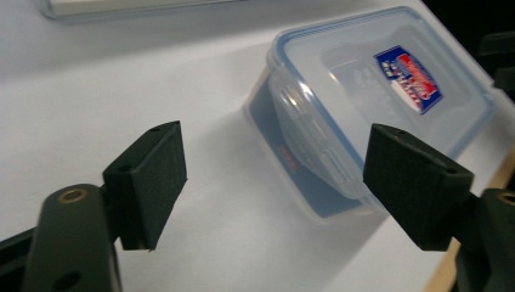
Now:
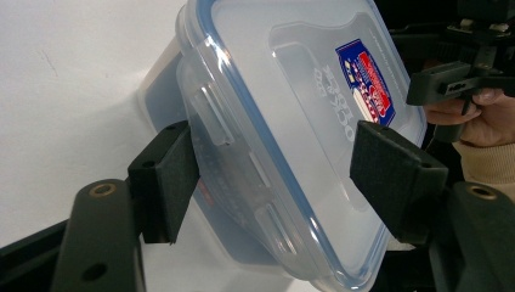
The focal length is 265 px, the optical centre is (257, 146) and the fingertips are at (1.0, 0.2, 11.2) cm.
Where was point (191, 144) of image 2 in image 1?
[279, 127]
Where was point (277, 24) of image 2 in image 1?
[326, 48]
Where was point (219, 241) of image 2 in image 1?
[303, 200]
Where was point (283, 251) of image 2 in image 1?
[342, 181]
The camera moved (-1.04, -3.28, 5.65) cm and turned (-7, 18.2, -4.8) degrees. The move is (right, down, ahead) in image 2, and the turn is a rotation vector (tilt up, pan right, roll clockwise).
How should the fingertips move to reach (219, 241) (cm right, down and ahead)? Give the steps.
In image 1: (303, 200)
Lens distortion: small
Without the rotation = (303, 200) rotated by (7, -18.2, 4.8) degrees = (215, 167)
Shift in y = 167 - 241 = -74 px
Pixels from centre = 167 - 146 = 21 px
Depth = (focal length * move down - pixels from centre * move ahead) / shift = (265 * (-3.28) - 21 * 5.65) / (-74) = (-869.2 - 118.65) / (-74) = -987.85 / (-74) = 13.3 cm
Right of the camera = (x - centre x) * depth / focal length = (219 - 257) * 13.3 / 265 = -1.9 cm
Down from the camera = (y - centre y) * depth / focal length = (241 - 146) * 13.3 / 265 = 4.8 cm
Offset = (right, down, depth) - fingertips = (-1.9, 4.8, 13.3) - (1.0, 0.2, 11.2) = (-2.9, 4.6, 2.1) cm
Between the fingers? no
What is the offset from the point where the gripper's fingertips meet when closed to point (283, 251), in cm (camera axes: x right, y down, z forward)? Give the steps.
In image 1: (342, 181)
Lens distortion: small
Without the rotation = (342, 181) rotated by (7, -18.2, 4.8) degrees = (253, 150)
Shift in y = 150 - 251 = -101 px
Pixels from centre = 150 - 146 = 4 px
Depth = (focal length * move down - pixels from centre * move ahead) / shift = (265 * (-3.28) - 4 * 5.65) / (-101) = (-869.2 - 22.6) / (-101) = -891.8 / (-101) = 8.8 cm
Right of the camera = (x - centre x) * depth / focal length = (283 - 257) * 8.8 / 265 = 0.9 cm
Down from the camera = (y - centre y) * depth / focal length = (251 - 146) * 8.8 / 265 = 3.5 cm
Offset = (right, down, depth) - fingertips = (0.9, 3.5, 8.8) - (1.0, 0.2, 11.2) = (-0.1, 3.3, -2.4) cm
Between the fingers? no
